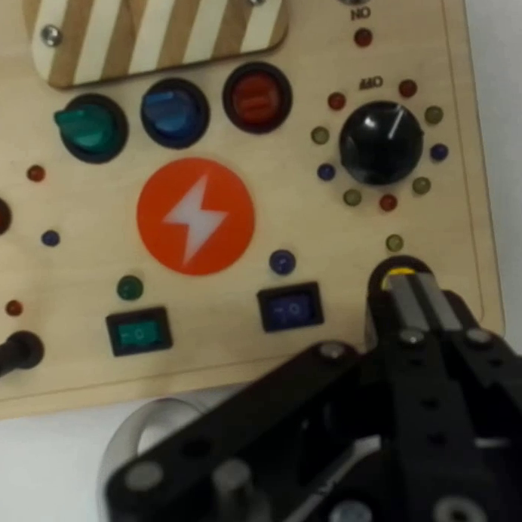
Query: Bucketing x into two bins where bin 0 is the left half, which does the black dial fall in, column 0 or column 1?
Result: Column 1
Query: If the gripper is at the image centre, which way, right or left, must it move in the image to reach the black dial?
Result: Right
